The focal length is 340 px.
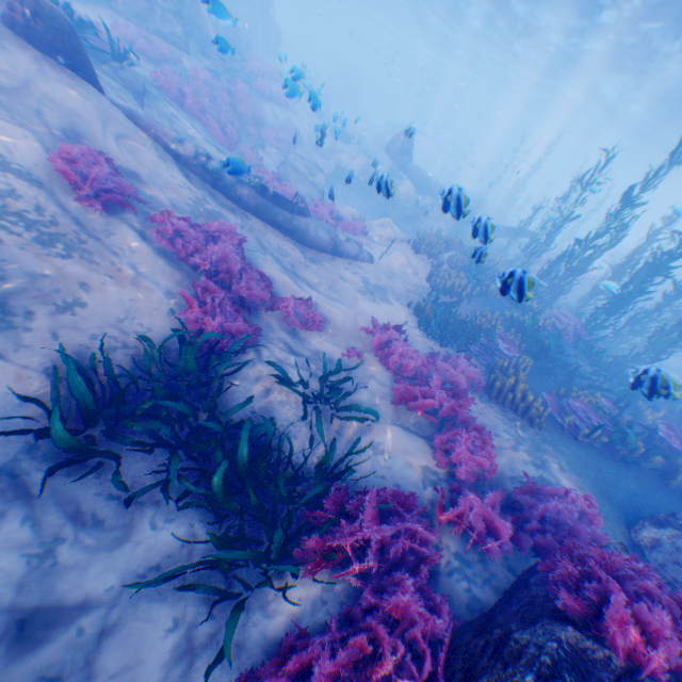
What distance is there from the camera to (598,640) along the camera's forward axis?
3.10m

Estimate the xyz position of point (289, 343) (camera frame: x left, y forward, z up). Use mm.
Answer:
(1088, 7176, -56)

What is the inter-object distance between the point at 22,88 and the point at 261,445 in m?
8.44

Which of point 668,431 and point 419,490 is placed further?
point 668,431

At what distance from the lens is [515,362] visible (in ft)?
32.4

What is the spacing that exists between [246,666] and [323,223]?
1064 centimetres

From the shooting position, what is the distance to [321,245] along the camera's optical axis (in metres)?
11.1

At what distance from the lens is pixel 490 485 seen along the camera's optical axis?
18.8 ft

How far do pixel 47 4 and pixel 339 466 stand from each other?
10827mm

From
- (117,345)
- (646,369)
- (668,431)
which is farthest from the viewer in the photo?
(668,431)

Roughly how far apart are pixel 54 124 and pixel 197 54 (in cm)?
1456

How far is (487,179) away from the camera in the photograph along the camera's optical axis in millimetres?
53250

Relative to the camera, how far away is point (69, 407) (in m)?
4.28

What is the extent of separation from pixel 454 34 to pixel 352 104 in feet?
42.0

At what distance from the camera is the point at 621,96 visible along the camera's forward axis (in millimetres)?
27203

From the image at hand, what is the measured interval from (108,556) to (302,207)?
954 cm

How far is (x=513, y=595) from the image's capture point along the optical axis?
4.20m

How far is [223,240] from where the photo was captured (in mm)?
7566

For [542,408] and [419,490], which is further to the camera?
[542,408]

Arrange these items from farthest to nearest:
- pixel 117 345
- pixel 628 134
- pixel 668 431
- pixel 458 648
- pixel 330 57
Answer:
pixel 330 57 → pixel 628 134 → pixel 668 431 → pixel 117 345 → pixel 458 648

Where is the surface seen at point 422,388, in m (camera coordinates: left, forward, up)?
(-1.64, 6.84, -0.95)

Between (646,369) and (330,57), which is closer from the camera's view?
(646,369)

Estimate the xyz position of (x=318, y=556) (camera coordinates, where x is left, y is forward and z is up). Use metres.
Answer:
(0.27, 4.05, -2.56)
